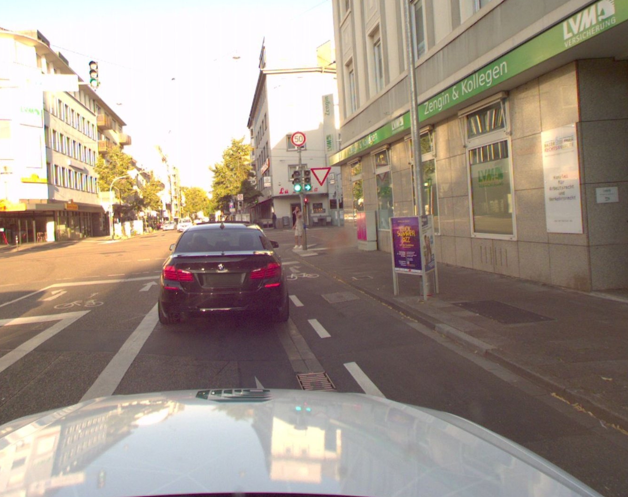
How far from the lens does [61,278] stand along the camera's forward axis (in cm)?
1140

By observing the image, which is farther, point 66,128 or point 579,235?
point 66,128

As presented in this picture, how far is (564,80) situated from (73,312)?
27.6 ft

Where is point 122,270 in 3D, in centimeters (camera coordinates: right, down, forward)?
(-588, 69, 1308)

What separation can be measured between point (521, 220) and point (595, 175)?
4.90 ft

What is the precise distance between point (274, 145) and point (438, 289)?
40.3m

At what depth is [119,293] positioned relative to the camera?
9.12 m

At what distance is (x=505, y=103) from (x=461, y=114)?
131 centimetres

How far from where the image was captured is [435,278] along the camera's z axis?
366 inches

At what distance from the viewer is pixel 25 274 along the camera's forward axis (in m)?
12.7

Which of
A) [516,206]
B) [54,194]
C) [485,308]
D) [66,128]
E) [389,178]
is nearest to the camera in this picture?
[485,308]

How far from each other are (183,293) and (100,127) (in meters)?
52.8

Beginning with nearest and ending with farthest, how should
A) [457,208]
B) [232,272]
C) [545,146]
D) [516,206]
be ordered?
[232,272] < [545,146] < [516,206] < [457,208]

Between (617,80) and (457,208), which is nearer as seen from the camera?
(617,80)

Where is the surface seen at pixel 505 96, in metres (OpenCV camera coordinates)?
(3.22, -2.65, 8.57)

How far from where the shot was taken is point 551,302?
22.2 feet

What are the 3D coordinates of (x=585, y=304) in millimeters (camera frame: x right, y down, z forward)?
(3289, 665, 6558)

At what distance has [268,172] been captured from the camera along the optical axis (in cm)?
5085

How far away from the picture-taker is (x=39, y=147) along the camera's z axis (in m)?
32.3

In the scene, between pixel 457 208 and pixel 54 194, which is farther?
pixel 54 194

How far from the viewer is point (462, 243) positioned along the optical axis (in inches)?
416

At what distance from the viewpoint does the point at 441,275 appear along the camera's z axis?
965cm

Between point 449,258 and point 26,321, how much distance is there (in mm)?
8856
